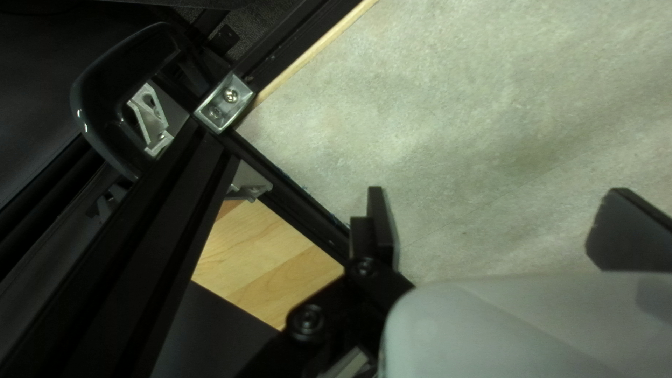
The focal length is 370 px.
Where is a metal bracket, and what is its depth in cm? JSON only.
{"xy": [229, 97], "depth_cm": 23.0}
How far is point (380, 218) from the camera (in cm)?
12.3
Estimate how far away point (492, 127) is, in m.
0.247
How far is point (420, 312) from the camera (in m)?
0.075
